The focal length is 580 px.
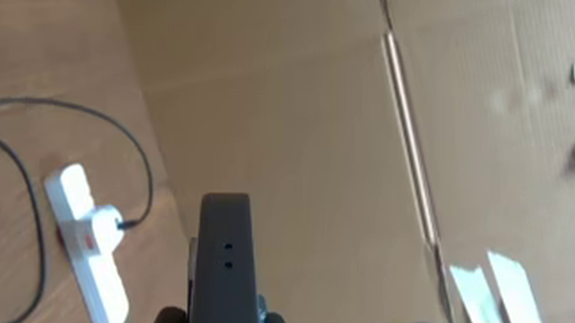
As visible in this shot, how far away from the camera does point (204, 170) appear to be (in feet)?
3.494

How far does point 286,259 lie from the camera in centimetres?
109.3

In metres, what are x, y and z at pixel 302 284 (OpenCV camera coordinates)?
(0.025, 0.228, 1.104)

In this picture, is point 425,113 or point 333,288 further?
point 333,288

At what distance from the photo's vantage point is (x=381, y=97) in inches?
39.31

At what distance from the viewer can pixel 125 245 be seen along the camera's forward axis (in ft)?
2.749

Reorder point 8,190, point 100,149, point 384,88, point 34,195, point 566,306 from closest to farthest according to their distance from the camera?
point 8,190
point 34,195
point 100,149
point 384,88
point 566,306

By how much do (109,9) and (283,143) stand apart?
380 mm

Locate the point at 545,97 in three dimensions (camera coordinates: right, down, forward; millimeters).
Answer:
(413, -106, 975)

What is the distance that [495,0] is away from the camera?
94.8 cm

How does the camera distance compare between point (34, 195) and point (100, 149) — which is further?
point (100, 149)

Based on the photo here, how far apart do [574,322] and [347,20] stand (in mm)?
652

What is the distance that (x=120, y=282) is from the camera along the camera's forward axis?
0.735 meters

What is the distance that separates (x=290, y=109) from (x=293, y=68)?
2.83 inches

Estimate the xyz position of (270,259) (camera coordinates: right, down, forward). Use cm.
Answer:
(-3.5, 18.2, 109.7)

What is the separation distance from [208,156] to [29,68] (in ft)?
1.421

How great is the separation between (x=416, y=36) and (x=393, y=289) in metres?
0.453

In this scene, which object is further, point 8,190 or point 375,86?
point 375,86

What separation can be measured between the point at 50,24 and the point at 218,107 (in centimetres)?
35.5

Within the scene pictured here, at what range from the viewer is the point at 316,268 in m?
1.092

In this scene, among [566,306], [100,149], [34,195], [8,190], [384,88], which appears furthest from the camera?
[566,306]

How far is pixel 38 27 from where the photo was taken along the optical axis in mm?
712

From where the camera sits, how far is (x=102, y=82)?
2.862ft
